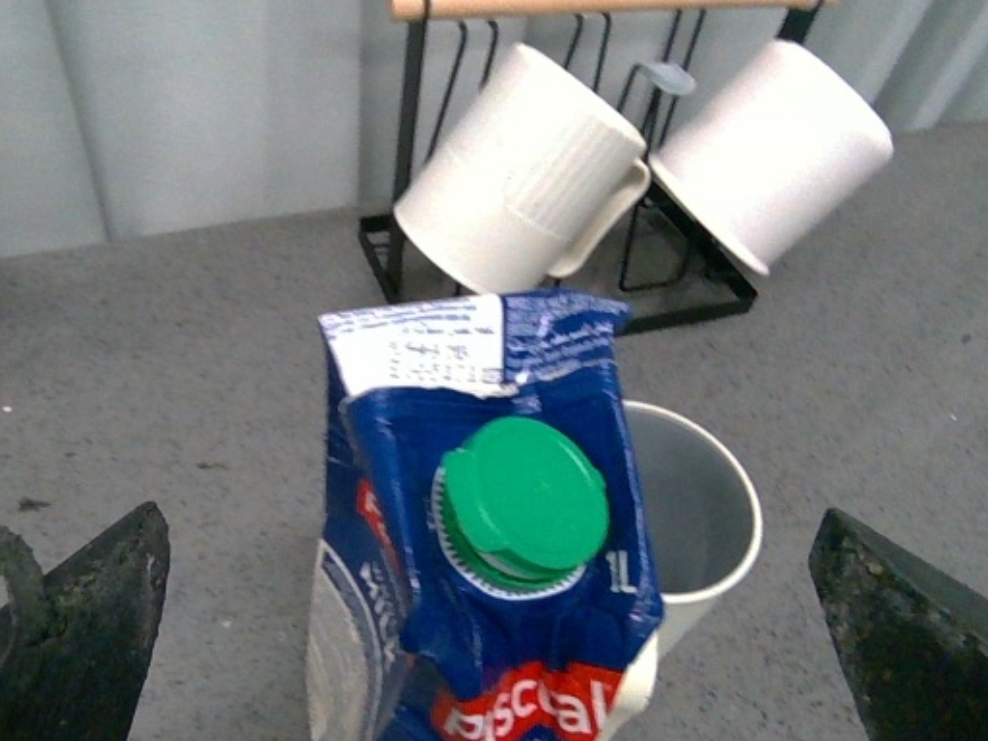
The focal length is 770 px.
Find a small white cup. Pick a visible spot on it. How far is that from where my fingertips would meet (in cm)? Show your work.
Where the fingertips would meet: at (489, 533), depth ≈ 10.2 cm
Small white cup: at (535, 174), depth ≈ 33.7 cm
Forward = object depth − fingertip depth = 33.7 − 10.2 = 23.5 cm
Right of the fingertips ≈ 4.4 cm
Down from the fingertips ≈ -11.4 cm
Total distance = √(forward² + right² + down²) = √(23.5² + 4.4² + (-11.4)²) = 26.5 cm
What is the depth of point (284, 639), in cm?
31.4
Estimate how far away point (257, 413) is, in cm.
39.3
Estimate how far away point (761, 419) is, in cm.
43.0
